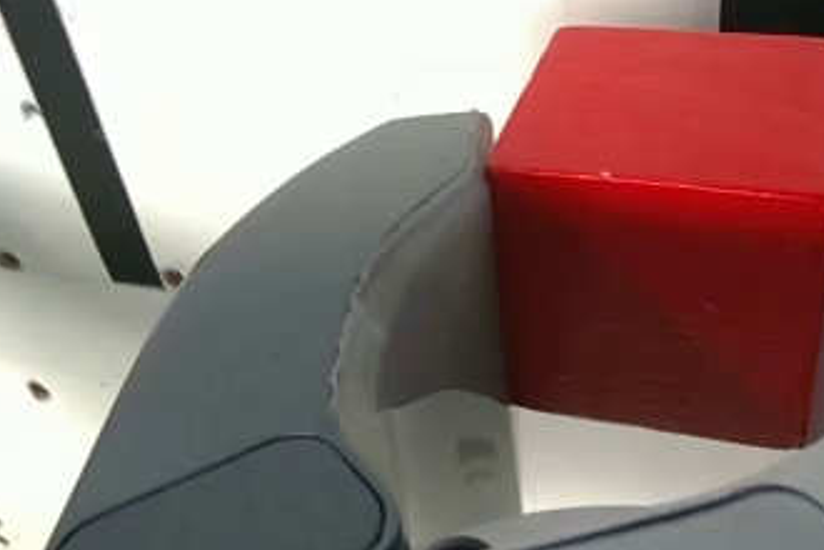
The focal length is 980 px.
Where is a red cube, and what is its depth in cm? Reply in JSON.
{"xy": [608, 263], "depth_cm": 11.3}
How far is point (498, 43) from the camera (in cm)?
22.7
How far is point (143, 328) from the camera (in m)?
0.327
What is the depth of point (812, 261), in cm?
10.5
